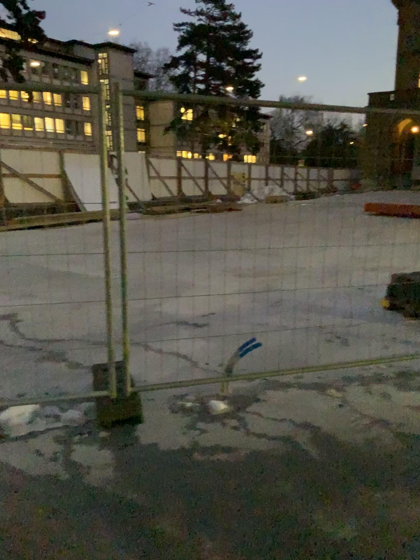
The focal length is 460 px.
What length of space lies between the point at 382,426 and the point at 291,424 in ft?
1.89

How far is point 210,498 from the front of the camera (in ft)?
7.31

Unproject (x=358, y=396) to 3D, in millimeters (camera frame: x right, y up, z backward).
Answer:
(1059, -864, -3275)

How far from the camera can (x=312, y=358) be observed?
3.89 metres

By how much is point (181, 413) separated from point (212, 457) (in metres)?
0.49

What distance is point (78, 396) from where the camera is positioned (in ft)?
10.0

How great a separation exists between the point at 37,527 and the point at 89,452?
0.55 metres

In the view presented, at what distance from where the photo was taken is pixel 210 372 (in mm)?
3611

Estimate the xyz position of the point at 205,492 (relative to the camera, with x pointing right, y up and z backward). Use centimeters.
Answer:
(-2, -107, -227)

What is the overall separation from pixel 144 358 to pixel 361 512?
6.82 ft

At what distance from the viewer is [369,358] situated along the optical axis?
3.90 meters

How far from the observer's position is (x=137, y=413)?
116 inches

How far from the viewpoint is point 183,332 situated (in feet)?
14.4

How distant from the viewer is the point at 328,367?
146 inches

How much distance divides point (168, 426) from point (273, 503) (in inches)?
33.2

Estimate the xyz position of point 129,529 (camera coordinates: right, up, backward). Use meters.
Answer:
(-0.35, -1.11, -2.02)

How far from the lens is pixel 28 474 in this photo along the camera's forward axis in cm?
235
